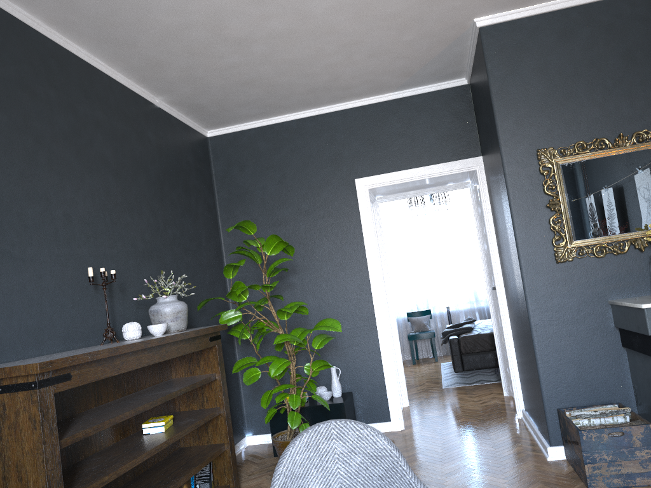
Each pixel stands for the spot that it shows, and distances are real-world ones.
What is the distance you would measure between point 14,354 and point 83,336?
529 millimetres

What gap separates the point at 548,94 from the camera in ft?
12.5

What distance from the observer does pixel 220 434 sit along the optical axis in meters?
3.85

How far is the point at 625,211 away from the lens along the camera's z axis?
365cm

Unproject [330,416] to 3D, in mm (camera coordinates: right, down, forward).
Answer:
(44, 1330, 4584)

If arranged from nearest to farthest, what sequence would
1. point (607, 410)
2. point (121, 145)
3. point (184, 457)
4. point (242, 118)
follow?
point (607, 410) < point (184, 457) < point (121, 145) < point (242, 118)

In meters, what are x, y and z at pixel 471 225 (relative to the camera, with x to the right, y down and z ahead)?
(2.42, -0.45, 9.35)

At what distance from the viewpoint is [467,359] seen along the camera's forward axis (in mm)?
6577

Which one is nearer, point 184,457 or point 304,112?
point 184,457

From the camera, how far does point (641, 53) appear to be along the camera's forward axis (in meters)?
3.70

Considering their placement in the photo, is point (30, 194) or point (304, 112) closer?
point (30, 194)

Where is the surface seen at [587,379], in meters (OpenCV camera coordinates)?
(1.70, 0.82, 3.67)

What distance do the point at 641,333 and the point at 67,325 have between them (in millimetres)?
3199

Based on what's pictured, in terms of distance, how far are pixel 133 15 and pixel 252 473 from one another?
3279 mm

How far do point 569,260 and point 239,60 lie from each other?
8.66ft

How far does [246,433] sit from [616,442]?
3248 mm

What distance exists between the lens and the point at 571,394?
3.68m

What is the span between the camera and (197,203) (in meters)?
4.98

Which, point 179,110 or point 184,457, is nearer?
point 184,457

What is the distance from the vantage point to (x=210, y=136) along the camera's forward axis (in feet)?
17.9

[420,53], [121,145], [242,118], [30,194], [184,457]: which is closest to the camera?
[30,194]

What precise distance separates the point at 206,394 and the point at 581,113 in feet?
10.4

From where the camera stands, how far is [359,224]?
5.15 meters
